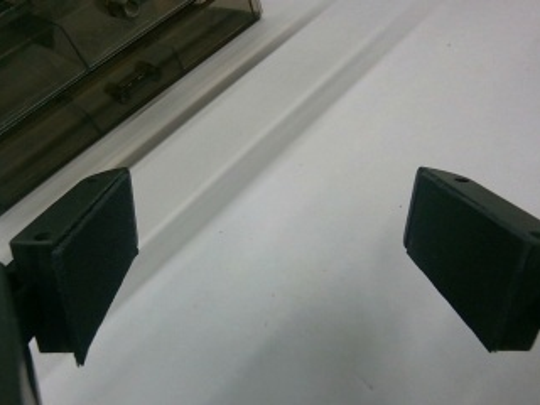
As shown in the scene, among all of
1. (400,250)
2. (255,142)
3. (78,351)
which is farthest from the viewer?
(255,142)

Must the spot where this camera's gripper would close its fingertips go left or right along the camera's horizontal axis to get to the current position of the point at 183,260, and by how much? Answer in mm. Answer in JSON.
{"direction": "left", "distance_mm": 35}

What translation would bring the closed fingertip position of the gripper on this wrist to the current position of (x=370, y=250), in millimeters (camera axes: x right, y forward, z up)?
(39, 31, -22)

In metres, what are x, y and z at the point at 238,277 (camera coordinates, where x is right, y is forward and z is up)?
(-0.013, 0.144, -0.030)

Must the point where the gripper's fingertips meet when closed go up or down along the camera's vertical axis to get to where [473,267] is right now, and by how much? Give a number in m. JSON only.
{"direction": "down", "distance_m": 0.019}

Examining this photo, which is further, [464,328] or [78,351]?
[464,328]

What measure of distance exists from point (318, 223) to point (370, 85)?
3.70 inches

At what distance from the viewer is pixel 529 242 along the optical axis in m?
0.069

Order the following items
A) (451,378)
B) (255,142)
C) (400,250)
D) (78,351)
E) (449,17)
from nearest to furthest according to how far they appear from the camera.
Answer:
(78,351) < (451,378) < (400,250) < (255,142) < (449,17)

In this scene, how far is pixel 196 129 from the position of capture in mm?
215

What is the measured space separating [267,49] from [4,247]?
204 millimetres

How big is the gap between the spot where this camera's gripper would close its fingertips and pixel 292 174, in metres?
0.067

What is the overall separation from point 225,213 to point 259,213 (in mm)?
16

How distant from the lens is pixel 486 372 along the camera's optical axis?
4.21 inches

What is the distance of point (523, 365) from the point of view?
0.348 feet

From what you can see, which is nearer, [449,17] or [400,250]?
[400,250]

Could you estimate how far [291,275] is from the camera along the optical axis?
0.140 meters

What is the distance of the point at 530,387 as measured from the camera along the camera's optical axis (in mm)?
103

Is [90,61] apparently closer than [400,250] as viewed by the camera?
No

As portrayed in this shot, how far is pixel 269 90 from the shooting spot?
22.2 centimetres

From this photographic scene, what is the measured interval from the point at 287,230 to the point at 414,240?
6.0cm

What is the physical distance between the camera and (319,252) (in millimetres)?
143

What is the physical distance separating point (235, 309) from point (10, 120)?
16.2cm

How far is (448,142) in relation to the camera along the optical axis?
0.537ft

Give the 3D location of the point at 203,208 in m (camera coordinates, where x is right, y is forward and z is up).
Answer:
(-0.032, 0.172, -0.003)

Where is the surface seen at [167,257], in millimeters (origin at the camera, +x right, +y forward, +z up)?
(-45, 159, -24)

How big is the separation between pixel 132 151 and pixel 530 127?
0.199 m
